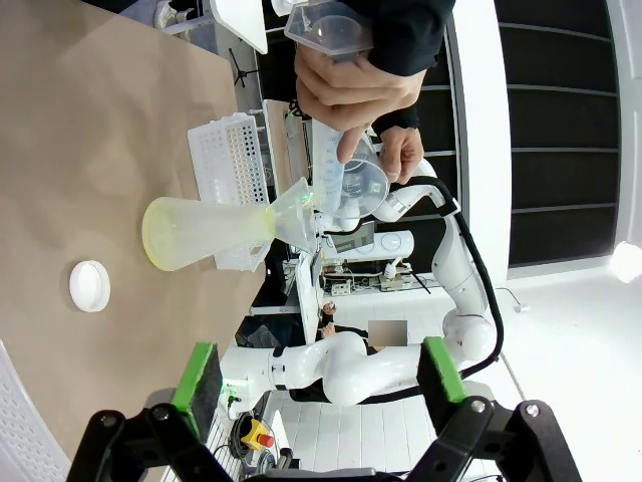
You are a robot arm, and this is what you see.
Tell which is farther away: the spot at [102, 238] or the spot at [241, 278]. Reply in plain English.
The spot at [241, 278] is further.

How far away does the flask at [202, 231] sit from the point where this was shot? Give it in m. Reply in plain English.
About 0.44 m from the camera.

Quick one: depth of the spot at [473, 115]? Give it in m. Reply in plain English.
The camera is 3.90 m from the spot at [473, 115].

distance camera the spot at [168, 61]
Give it in m. Reply in plain English.
I'd estimate 0.51 m.

Give the depth of the spot at [555, 302] relative to the camera. Give it in m. Reply in plain English.
The spot at [555, 302] sits about 4.10 m away.

Next, the distance between the spot at [558, 376] and the flask at [202, 231]. Give it in m. Reply in plain English.
Best guess: 3.85 m.

Checking: how far is the spot at [526, 294] from my camera right now? Give it in m. Reply in plain English.
Roughly 4.39 m from the viewpoint.

